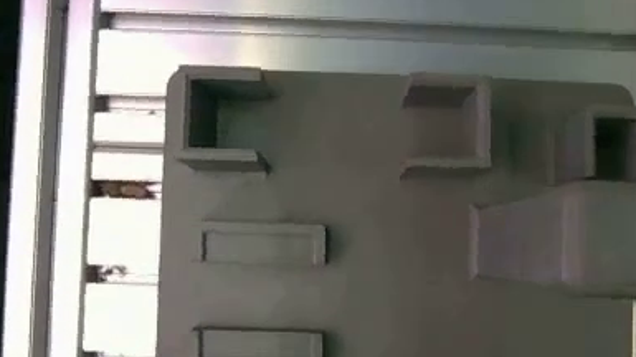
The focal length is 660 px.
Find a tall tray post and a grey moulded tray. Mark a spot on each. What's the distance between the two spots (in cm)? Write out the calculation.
Tall tray post: pixel (570, 238), depth ≈ 16.4 cm
Grey moulded tray: pixel (397, 303), depth ≈ 29.7 cm
Gap in the image plane ≈ 4.8 cm
Depth gap = 29.7 - 16.4 = 13.3 cm
Total distance = sqrt(gap in the image plane^2 + depth gap^2) = sqrt(4.8^2 + 13.3^2) = 14.1 cm
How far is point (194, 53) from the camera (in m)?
0.308
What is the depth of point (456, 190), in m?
0.300
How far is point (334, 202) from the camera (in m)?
0.298
